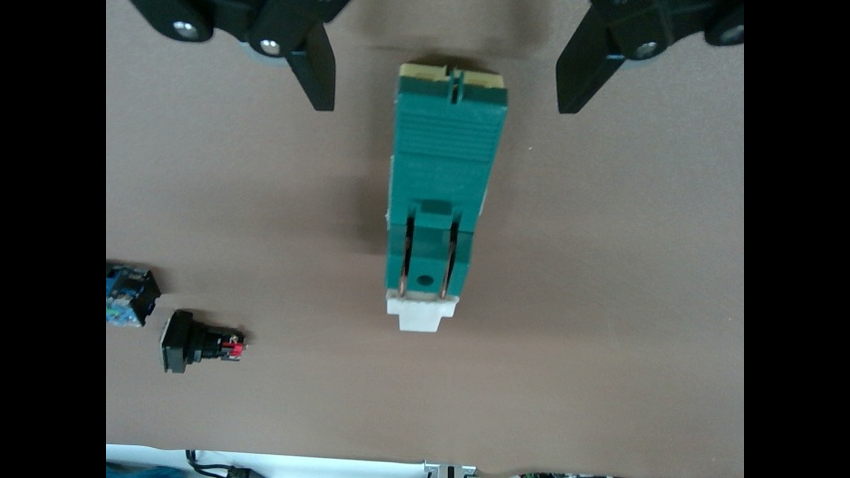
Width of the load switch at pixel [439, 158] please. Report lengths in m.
0.045 metres

